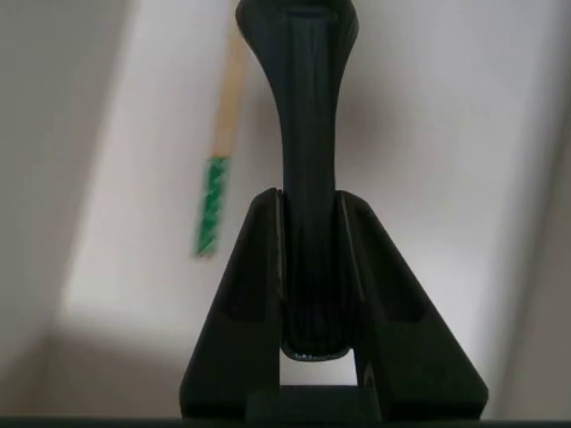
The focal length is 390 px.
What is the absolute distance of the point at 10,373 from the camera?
25.8cm

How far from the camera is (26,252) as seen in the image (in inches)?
9.81

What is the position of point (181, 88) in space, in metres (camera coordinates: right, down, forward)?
(-0.078, -0.094, 0.290)

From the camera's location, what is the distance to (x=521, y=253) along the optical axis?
0.287 meters

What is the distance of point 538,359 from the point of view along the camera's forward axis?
9.54 inches

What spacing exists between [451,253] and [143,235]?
238 mm

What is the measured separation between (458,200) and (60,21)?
29.4 centimetres

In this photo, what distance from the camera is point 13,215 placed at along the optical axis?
0.231 meters

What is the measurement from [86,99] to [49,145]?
45 millimetres

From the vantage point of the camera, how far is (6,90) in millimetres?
206

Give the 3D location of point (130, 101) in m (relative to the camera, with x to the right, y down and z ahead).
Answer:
(-0.118, -0.085, 0.292)

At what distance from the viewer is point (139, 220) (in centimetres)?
30.0

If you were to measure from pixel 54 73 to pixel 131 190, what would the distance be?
9.5 cm

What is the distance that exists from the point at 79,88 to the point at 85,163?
54 millimetres

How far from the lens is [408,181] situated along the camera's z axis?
0.294m

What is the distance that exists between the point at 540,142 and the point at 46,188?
349mm

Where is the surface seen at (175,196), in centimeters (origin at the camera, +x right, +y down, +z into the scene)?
(-8.5, -1.3, 29.8)

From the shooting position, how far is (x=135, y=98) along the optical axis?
0.292m
